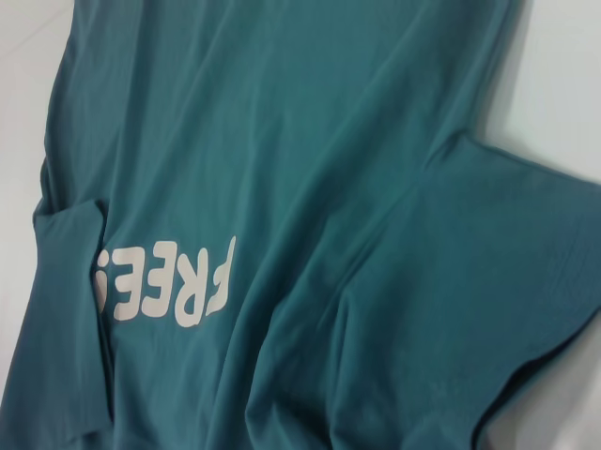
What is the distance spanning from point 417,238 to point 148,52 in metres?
0.324

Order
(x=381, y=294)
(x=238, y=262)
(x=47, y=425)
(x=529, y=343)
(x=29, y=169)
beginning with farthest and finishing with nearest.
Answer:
1. (x=29, y=169)
2. (x=47, y=425)
3. (x=238, y=262)
4. (x=381, y=294)
5. (x=529, y=343)

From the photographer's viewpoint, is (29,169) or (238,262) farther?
(29,169)

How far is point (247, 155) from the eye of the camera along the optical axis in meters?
0.353

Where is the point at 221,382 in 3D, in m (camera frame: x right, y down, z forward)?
(-0.045, 0.083, 0.307)

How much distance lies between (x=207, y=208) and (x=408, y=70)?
6.40 inches

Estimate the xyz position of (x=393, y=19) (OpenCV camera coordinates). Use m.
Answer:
(0.045, -0.108, 0.295)

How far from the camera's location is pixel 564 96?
229 millimetres

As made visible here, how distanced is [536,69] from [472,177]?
5.1 cm

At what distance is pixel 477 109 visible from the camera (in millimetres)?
253

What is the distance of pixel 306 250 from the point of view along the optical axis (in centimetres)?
29.4

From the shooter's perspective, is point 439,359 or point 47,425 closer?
point 439,359

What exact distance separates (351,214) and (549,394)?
0.119 m

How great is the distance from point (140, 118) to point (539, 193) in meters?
0.336

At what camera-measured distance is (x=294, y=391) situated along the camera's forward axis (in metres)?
0.277

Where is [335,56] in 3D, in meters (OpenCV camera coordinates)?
(0.017, -0.096, 0.319)

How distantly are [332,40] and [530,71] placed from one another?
0.396ft

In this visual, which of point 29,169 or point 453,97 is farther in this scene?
point 29,169

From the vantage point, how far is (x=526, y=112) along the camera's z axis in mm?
239

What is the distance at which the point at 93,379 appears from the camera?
1.366 ft

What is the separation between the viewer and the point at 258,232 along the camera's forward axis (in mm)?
327

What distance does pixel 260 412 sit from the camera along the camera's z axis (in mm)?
278

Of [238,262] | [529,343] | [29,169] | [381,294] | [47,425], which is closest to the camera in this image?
[529,343]
